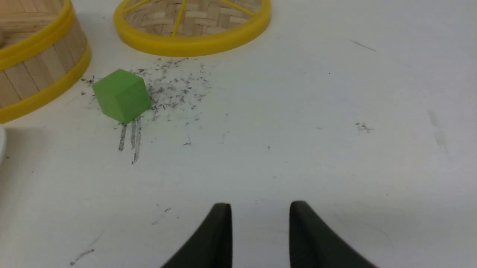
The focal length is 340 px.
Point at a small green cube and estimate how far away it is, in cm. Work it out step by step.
Position in the image: (122, 95)
Endpoints: (111, 73), (134, 119)
Span in pixels = sqrt((134 - 111)^2 + (119 - 73)^2) = 51 px
True span ≈ 4.9 cm
Depth = focal length * true span / span in pixels = 340 * 4.9 / 51 = 32.7 cm
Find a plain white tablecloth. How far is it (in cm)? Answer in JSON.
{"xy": [335, 130], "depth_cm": 31.4}
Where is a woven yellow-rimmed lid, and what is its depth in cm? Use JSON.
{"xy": [193, 46], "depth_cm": 40.3}
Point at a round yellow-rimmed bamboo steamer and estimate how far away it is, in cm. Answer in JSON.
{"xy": [37, 70], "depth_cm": 33.6}
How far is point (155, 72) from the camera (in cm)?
39.3
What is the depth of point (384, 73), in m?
0.37
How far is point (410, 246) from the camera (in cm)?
23.1
